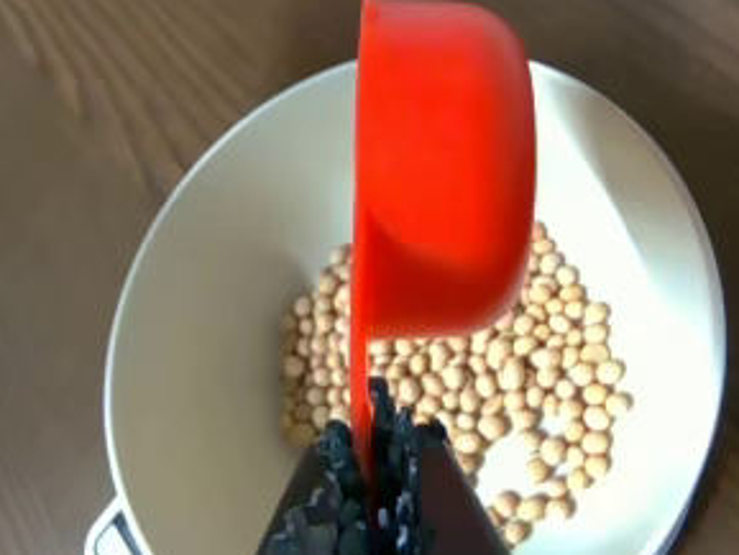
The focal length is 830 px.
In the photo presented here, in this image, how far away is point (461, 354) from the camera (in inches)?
10.44

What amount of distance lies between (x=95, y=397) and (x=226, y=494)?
144 mm

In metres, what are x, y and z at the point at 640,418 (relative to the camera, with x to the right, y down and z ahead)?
(0.076, 0.039, 0.238)

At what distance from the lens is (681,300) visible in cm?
19.4

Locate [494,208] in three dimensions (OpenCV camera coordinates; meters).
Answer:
(0.018, -0.010, 0.118)

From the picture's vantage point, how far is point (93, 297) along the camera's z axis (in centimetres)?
39.1

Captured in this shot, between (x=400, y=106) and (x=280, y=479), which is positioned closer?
(x=400, y=106)

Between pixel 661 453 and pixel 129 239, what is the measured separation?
27.2 centimetres

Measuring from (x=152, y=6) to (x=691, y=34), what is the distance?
0.284 meters

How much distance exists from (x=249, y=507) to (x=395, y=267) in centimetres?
15.6

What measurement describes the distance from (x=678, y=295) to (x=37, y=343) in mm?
306

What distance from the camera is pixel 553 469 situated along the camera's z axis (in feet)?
0.804

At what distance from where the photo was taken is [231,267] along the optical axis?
0.904 ft

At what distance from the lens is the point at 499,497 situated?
0.813ft

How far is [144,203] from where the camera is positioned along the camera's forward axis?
40.0 cm

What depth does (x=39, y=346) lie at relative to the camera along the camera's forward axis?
39.3cm

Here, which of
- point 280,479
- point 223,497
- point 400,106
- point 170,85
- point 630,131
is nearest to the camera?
point 400,106

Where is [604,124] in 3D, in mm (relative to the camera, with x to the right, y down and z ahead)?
(60, -39, 210)

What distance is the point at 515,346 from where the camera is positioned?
0.855 feet

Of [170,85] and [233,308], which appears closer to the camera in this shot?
[233,308]

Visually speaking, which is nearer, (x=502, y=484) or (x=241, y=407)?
(x=502, y=484)

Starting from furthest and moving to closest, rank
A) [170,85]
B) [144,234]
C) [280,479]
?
[170,85], [144,234], [280,479]

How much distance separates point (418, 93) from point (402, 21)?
0.055 ft
